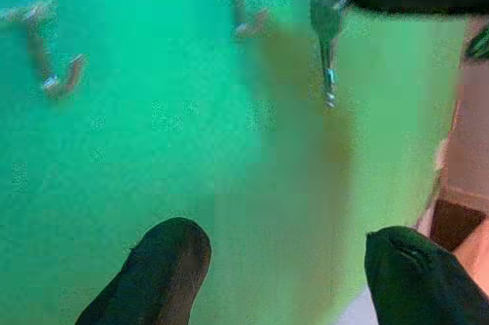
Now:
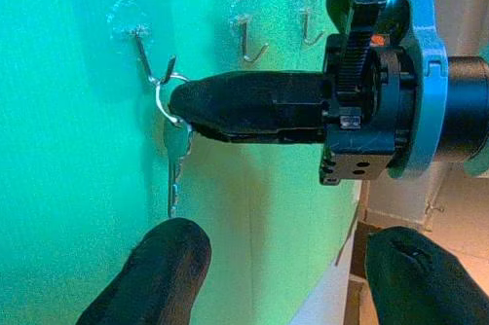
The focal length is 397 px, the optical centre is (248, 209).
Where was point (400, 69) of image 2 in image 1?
moved
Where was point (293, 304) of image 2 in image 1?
hidden
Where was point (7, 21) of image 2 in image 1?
out of view
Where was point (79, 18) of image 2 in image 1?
out of view
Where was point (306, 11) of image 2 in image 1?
out of view
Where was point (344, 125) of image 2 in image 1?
moved
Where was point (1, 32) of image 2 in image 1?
out of view
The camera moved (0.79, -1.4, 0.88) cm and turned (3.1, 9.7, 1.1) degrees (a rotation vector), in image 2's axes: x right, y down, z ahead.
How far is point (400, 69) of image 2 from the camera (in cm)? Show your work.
In image 1: it moved, so can't triangulate
Depth by eye ≈ 15.0 cm
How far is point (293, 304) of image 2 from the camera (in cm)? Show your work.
In image 1: hidden, so can't triangulate
Depth by eye ≈ 44.1 cm
